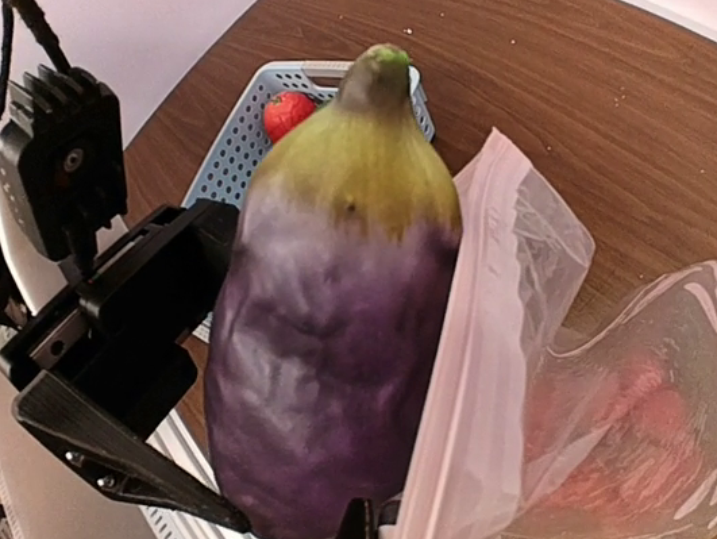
- Distance of the surface at column 573, row 58 relative to the eggplant seen at column 323, row 362? (Unit: cm) A rough figure will do.
- 47 centimetres
- The surface at column 66, row 270 — depth? (Unit: cm) A rough figure will do.
- 16 centimetres
- i need the depth for the surface at column 172, row 507
(Unit: cm) A rough figure will do.
- 13 centimetres
- Camera-to-eggplant seen at column 323, row 362 range? (Unit: cm) A rough figure will do.
- 9 centimetres
